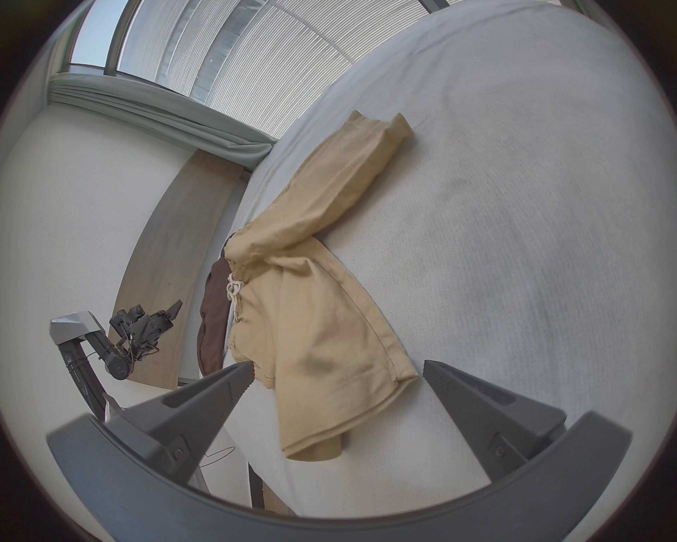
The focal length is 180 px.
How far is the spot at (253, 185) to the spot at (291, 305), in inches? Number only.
37.0
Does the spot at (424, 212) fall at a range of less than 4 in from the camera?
No.
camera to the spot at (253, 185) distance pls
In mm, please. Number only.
866
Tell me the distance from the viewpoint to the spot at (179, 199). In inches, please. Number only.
32.9
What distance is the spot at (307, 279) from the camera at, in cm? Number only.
18.7
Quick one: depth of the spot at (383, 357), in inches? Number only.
4.6
